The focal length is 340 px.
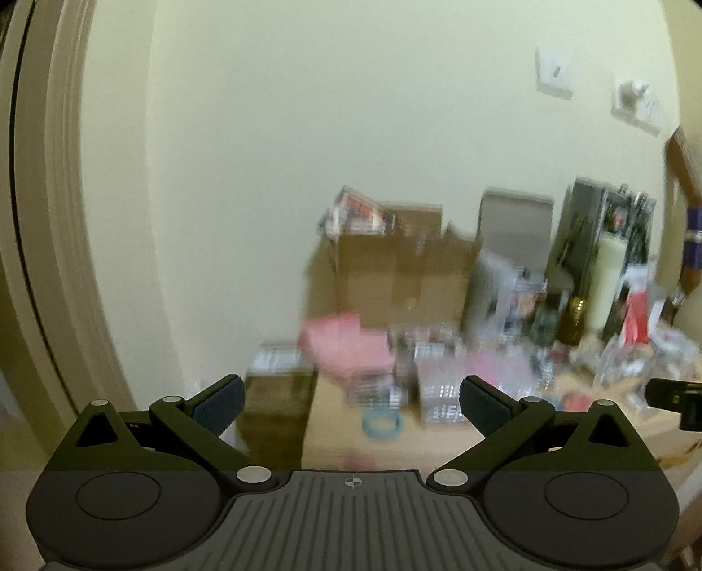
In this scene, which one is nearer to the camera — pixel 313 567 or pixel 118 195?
pixel 313 567

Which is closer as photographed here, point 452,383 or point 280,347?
point 452,383

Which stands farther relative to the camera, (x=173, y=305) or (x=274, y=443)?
(x=173, y=305)

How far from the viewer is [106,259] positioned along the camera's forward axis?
20.70 inches

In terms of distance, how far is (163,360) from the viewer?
28.02 inches

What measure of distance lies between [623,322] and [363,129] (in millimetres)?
595

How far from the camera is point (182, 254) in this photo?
0.70m

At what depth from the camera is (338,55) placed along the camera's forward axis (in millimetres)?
526

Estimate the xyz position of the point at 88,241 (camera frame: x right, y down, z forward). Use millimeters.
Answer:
(-484, -88, 471)

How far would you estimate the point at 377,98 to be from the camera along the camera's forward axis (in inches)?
21.58

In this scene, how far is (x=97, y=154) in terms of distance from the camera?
1.511 ft

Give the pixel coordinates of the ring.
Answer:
[383, 422]

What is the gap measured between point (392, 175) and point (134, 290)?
0.59m

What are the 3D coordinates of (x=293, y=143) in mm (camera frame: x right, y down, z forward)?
(-111, -275, 595)

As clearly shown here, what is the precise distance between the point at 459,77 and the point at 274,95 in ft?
1.17

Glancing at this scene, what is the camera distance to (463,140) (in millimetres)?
553

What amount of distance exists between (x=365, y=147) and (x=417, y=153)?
9.6 centimetres

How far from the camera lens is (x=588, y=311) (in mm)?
463
